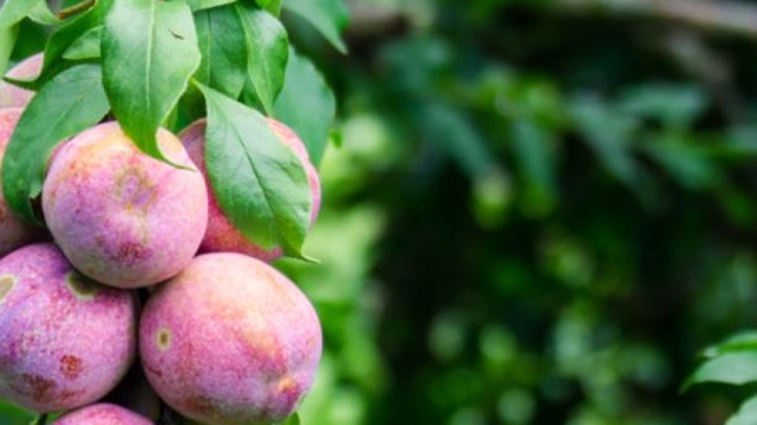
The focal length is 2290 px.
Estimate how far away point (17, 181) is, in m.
0.69
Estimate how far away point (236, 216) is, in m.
0.68
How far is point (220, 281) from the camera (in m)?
0.67
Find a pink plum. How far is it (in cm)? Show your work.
Location: (230, 342)
Endpoints: (143, 313), (315, 367)
Size in pixels = sqrt((315 - 143)^2 + (367 - 313)^2) = 180 px
Actual size ≈ 5.3 cm
Distance = focal length * actual size / size in pixels = 2290 * 5.3 / 180 = 67.4 cm
